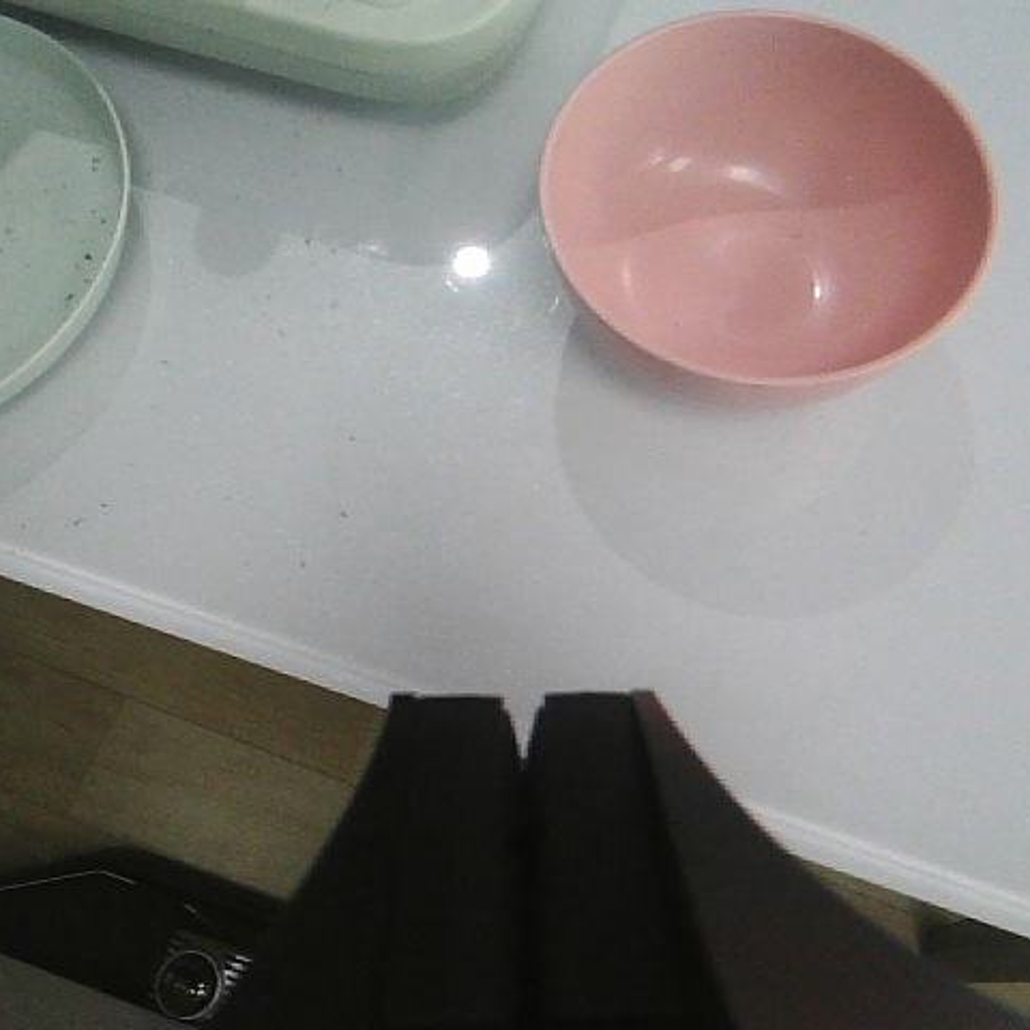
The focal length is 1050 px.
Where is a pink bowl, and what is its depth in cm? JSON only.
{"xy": [764, 192], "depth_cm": 36.4}
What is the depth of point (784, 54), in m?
0.344
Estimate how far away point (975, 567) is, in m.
0.334
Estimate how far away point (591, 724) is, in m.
0.106
